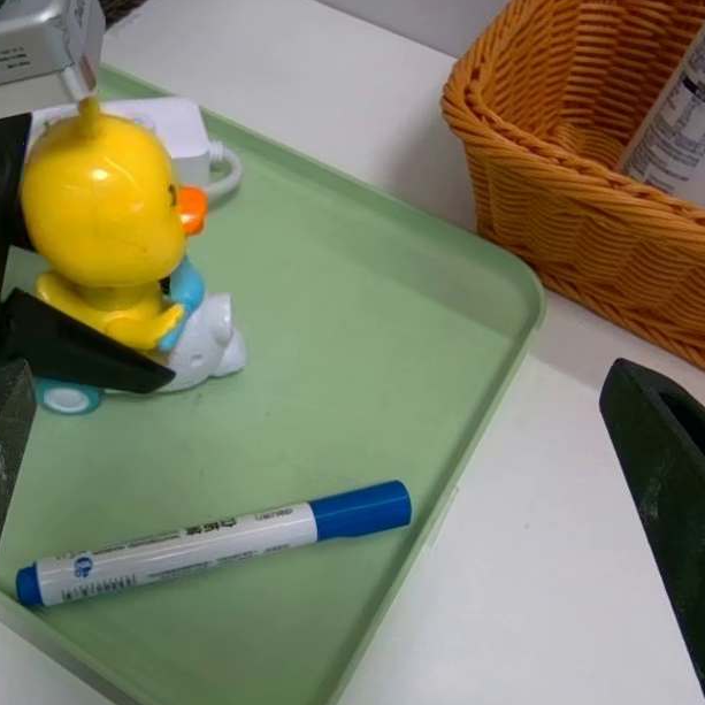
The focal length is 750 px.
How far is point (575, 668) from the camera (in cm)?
26.7
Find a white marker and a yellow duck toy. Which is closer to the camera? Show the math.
White marker: pixel (209, 541), depth ~ 26.5 cm
Yellow duck toy: pixel (101, 216), depth ~ 23.1 cm
Comparison: 23.1 < 26.5
Closer: yellow duck toy
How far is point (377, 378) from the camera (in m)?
0.330
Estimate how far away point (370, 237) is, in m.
0.378
